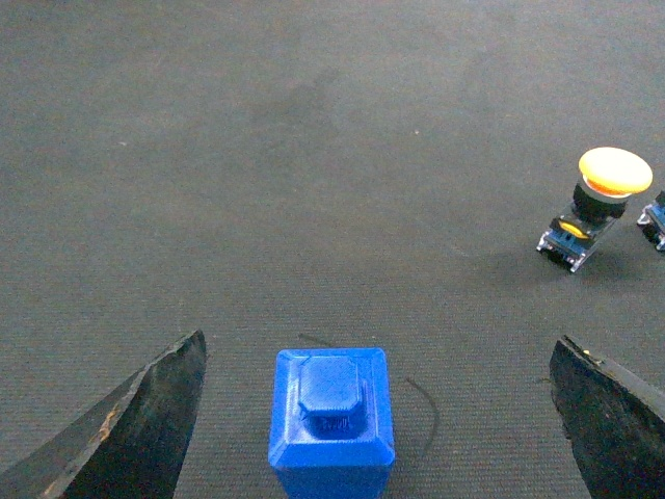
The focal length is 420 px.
<question>Which horizontal and vertical shift centers the end effector on the blue bin?</question>
<answer>Left 1.2 centimetres / down 5.8 centimetres</answer>
<question>Along the approach vector, what's the offset from the TCP to the blue bin?</question>
<answer>1.5 centimetres</answer>
